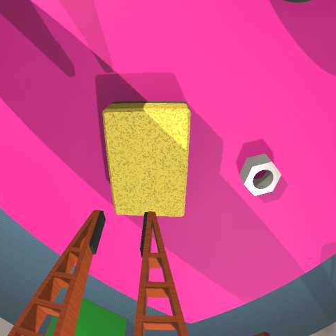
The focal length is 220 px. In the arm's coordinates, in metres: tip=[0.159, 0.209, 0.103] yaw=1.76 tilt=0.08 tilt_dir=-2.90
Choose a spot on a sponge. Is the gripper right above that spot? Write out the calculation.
Sponge: pixel (148, 156)
Spot straight below the gripper: (137, 168)
Gap right in the picture ≈ 0.009 m
Gap up in the picture ≈ 0.010 m
Picture right, in the arm's axes = (cos(yaw), sin(yaw)) = (cos(1.76), sin(1.76)) = (-0.188, 0.982)
Picture up, in the arm's axes = (-sin(yaw), cos(yaw)) = (-0.982, -0.188)
Move = gap right · picture right + gap up · picture up = 0.009 · (-0.188, 0.982) + 0.010 · (-0.982, -0.188) = (-0.012, 0.007) m
New position = tip + move = (0.159, 0.209) + (-0.012, 0.007) = (0.147, 0.216) m
Length of the move = √((-0.012)² + 0.007²) = 0.014 m
Lined up (within 0.02 m)? 0.014 < 0.02, so yes
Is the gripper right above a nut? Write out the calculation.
Nut: pixel (263, 181)
Spot straight below the gripper: (137, 168)
Gap right in the picture ≈ 0.114 m
Gap up in the picture ≈ -0.025 m
Picture right, in the arm's axes = (cos(yaw), sin(yaw)) = (cos(1.76), sin(1.76)) = (-0.188, 0.982)
Picture up, in the arm's axes = (-sin(yaw), cos(yaw)) = (-0.982, -0.188)
Move = gap right · picture right + gap up · picture up = 0.114 · (-0.188, 0.982) + (-0.025) · (-0.982, -0.188) = (0.003, 0.117) m
New position = tip + move = (0.159, 0.209) + (0.003, 0.117) = (0.162, 0.326) m
Length of the move = √(0.003² + 0.117²) = 0.117 m
Lined up (within 0.02 m)? 0.117 ≥ 0.02, so no
